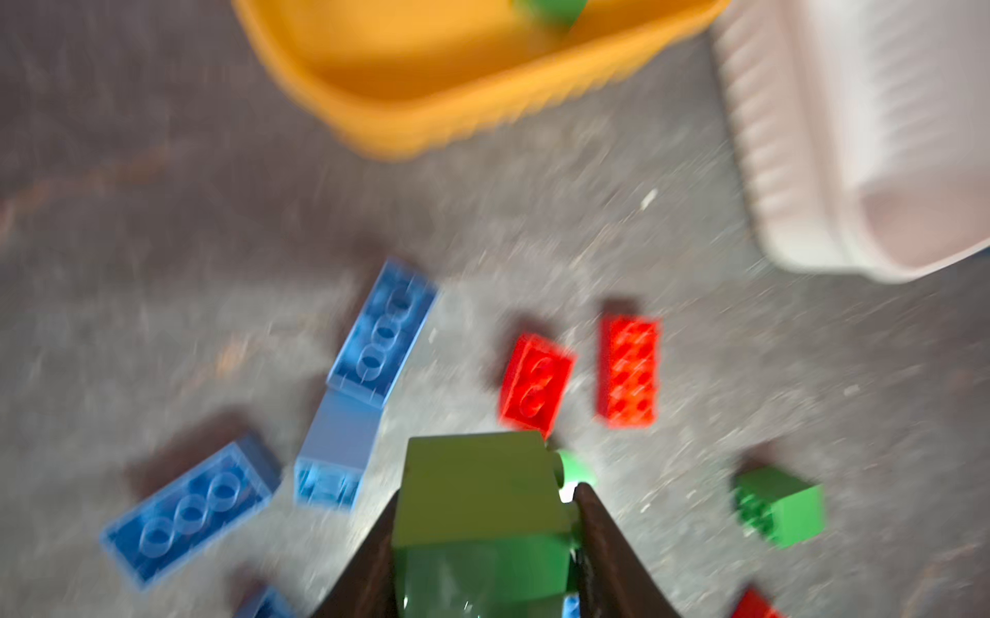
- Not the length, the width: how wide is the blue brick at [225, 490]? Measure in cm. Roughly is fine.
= 3
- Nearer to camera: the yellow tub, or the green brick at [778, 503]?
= yellow tub
